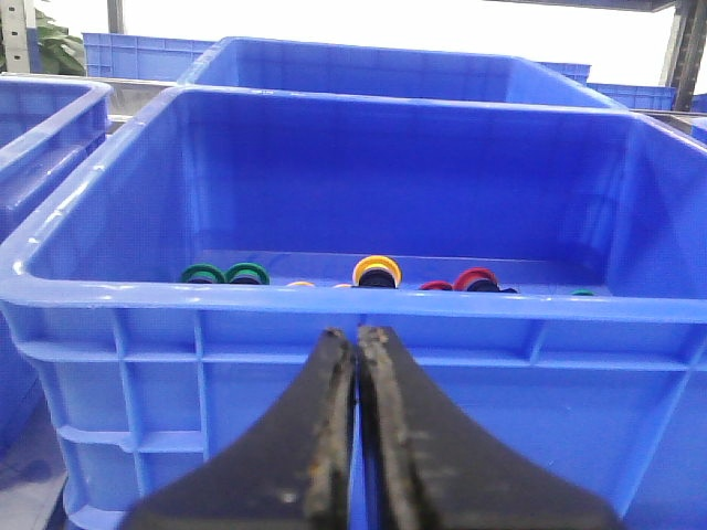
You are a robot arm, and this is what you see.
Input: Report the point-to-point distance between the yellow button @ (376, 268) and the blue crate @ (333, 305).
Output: About 22.8 cm.
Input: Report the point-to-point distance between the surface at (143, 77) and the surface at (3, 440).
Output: About 126.1 cm.
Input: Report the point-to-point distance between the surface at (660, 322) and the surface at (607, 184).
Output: About 33.9 cm.
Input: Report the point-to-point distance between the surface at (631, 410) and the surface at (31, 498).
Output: About 29.5 cm.
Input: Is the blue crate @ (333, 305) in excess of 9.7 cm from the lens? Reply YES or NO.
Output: YES.
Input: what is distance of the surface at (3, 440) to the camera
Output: About 29.9 cm.
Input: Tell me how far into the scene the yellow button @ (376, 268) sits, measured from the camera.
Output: About 42.9 cm.
